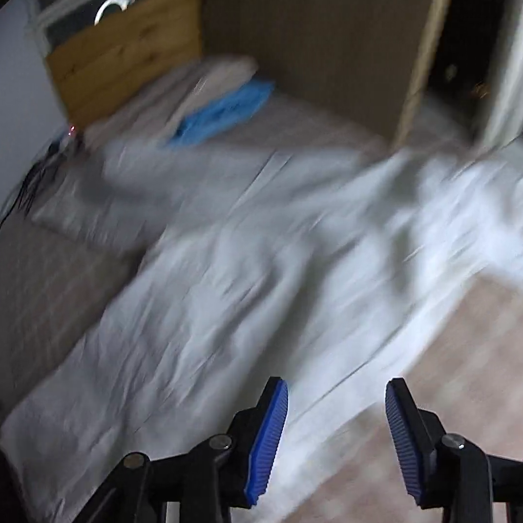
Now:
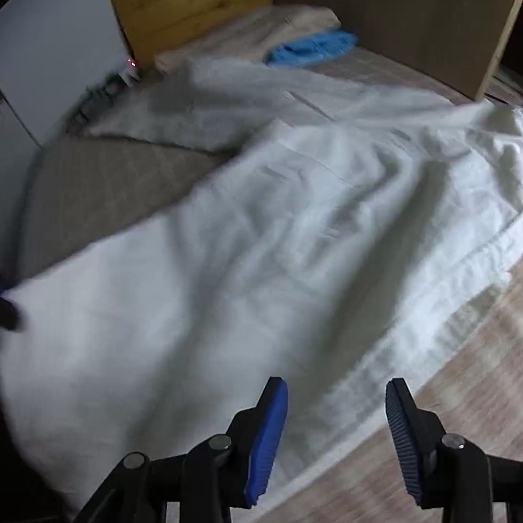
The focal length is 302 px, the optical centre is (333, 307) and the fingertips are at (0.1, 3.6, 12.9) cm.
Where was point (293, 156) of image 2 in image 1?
[178, 275]
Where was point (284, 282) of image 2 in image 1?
[177, 414]
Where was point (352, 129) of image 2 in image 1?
[239, 227]
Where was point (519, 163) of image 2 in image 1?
[419, 245]
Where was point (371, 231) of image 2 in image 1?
[247, 356]
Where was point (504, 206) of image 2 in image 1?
[392, 308]
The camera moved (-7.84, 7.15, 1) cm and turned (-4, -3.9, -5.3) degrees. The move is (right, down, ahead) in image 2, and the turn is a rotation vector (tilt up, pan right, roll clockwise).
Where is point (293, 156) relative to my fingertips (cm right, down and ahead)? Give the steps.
Match in image 1: (178, 275)
Lens distortion: too large to triangulate
Depth by eye ~ 22.2 cm
Right of the camera ~ -3.3 cm
Down from the camera ~ -12.3 cm
From the fingertips = (right, down, depth) - fingertips = (-3.3, -12.3, 22.2) - (0.1, 3.6, 12.9) = (-3.4, -15.9, 9.3) cm
Would the fingertips close on that exact spot? no
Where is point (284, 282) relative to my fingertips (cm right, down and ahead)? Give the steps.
Match in image 1: (177, 414)
Lens distortion: too large to triangulate
Depth by eye ~ 19.7 cm
Right of the camera = (x - centre x) * depth / focal length = (284 - 333) * 19.7 / 302 = -3.2 cm
Down from the camera = (y - centre y) * depth / focal length = (282 - 307) * 19.7 / 302 = -1.6 cm
From the fingertips = (right, down, depth) - fingertips = (-3.2, -1.6, 19.7) - (0.1, 3.6, 12.9) = (-3.3, -5.2, 6.8) cm
Would the fingertips close on that exact spot? no
